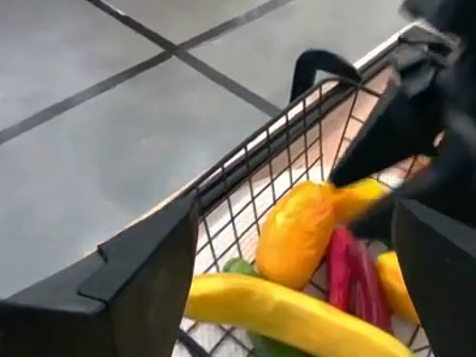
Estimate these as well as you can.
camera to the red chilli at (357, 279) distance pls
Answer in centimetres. 37.0 centimetres
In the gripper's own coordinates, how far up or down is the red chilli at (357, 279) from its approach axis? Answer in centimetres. 18.1 centimetres down
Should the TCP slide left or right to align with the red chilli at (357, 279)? right
